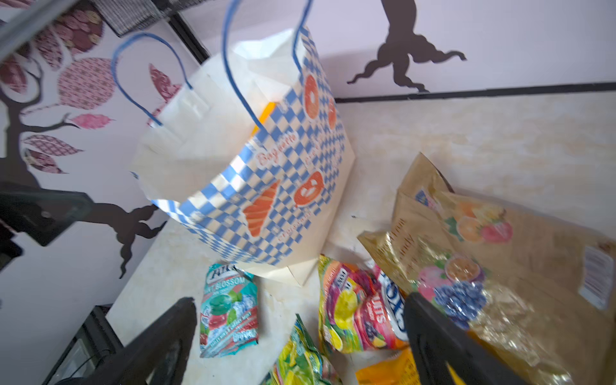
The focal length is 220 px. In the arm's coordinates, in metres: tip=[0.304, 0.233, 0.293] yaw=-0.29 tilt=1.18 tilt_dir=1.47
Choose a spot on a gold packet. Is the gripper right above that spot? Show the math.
Gold packet: pixel (516, 266)
Spot straight below the gripper: (378, 343)
Offset right in the picture ≈ 0.162 m
Offset up in the picture ≈ 0.057 m
Picture right, in the arm's axes = (cos(yaw), sin(yaw)) = (cos(-0.29), sin(-0.29)) = (0.958, -0.286)
Picture up, in the arm's axes = (-sin(yaw), cos(yaw)) = (0.286, 0.958)
Move = offset right × picture right + offset up × picture up = 0.162 × (0.958, -0.286) + 0.057 × (0.286, 0.958) = (0.171, 0.008) m
Goal = tip + move = (0.304, 0.233) + (0.171, 0.008) = (0.475, 0.241) m
Length of the move = √(0.171² + 0.008²) = 0.171 m
Lined up (within 0.02 m)? 0.171 ≥ 0.02, so no
